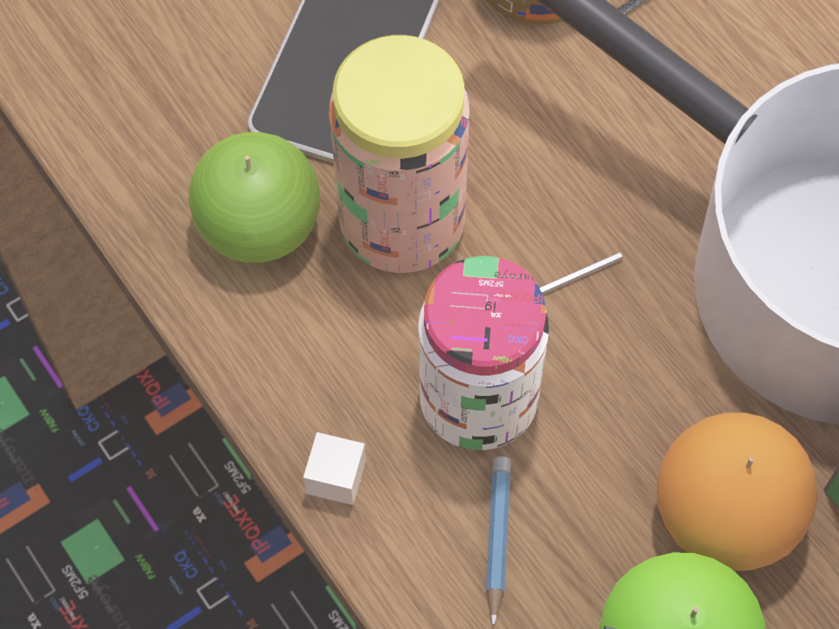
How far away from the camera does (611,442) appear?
36.83 inches

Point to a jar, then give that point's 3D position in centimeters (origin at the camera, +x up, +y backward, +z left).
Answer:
(481,352), at (-1.8, -83.4, -3.0)

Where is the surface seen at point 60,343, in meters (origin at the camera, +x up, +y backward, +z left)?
(-0.029, -1.745, 0.354)

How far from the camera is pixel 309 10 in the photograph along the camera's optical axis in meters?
1.043

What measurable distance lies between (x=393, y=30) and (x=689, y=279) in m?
0.229

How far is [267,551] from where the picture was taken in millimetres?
1814

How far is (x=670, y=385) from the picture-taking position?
0.949 m

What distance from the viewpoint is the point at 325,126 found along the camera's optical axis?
1009 mm

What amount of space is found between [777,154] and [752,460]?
0.217 m

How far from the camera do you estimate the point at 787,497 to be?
33.52 inches

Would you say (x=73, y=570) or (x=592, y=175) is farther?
(x=73, y=570)

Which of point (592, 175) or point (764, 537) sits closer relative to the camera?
point (764, 537)

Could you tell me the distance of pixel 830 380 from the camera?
889 mm

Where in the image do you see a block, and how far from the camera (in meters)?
(335, 468), 0.903 meters

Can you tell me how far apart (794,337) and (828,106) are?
15.5cm

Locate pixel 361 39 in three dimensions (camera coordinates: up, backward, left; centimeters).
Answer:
(16.1, -103.4, 3.4)

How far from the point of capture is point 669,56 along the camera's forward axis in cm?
91.5

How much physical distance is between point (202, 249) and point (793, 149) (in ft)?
1.100

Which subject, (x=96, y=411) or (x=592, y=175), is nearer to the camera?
(x=592, y=175)
